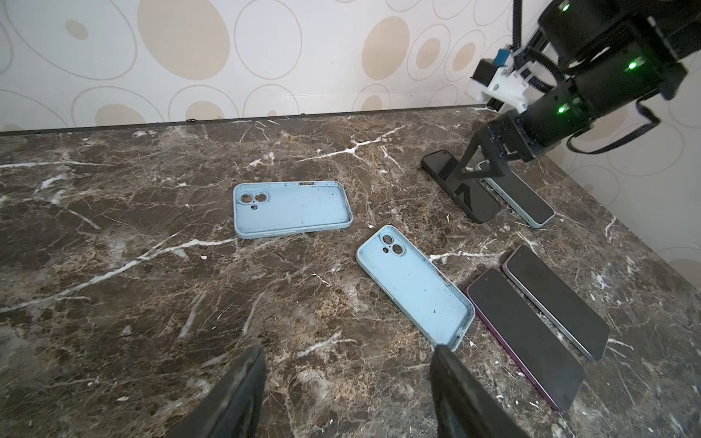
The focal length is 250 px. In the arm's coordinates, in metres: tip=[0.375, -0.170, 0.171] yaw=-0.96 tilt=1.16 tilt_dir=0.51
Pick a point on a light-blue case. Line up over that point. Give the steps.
Light-blue case: at (405, 274)
Spot straight below the gripper: (304, 401)
Gap right in the picture ~ 0.115 m
Gap up in the picture ~ 0.124 m
Picture right, in the arm's axes = (cos(yaw), sin(yaw)) = (cos(-0.96), sin(-0.96)) = (0.574, -0.819)
Picture up, in the arm's axes = (-sin(yaw), cos(yaw)) = (0.819, 0.574)
Move = gap right * picture right + gap up * picture up = 0.115 * (0.574, -0.819) + 0.124 * (0.819, 0.574) = (0.168, -0.023) m
New position = tip + move = (0.375, -0.170) + (0.168, -0.023) = (0.543, -0.193) m
Length of the move = sqrt(0.168**2 + (-0.023)**2) = 0.170 m
Lined up to begin with (within 0.02 m)? 0.170 >= 0.02, so no
